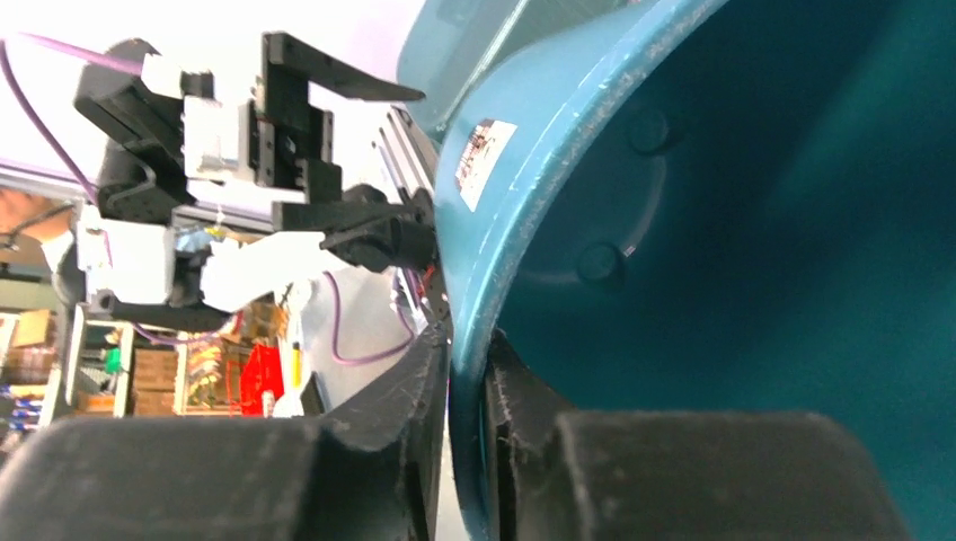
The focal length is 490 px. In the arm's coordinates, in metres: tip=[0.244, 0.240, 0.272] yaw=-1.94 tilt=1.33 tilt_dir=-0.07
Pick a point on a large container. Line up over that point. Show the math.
Large container: pixel (698, 242)
Going straight down, the gripper lands at: (624, 361)
Gap right in the image ≈ 0.029 m
Gap up in the image ≈ 0.050 m
Image right, in the arm's axes = (cos(yaw), sin(yaw)) = (cos(-1.94), sin(-1.94)) = (-0.361, -0.933)
Image up, in the arm's axes = (-sin(yaw), cos(yaw)) = (0.933, -0.361)
Move = gap right × image right + gap up × image up = 0.029 × (-0.361, -0.933) + 0.050 × (0.933, -0.361) = (0.036, -0.045) m
New position = tip + move = (0.244, 0.240) + (0.036, -0.045) = (0.280, 0.195) m
Distance to move = √(0.036² + (-0.045)²) = 0.058 m
Already lined up (within 0.02 m)? 0.058 ≥ 0.02, so no
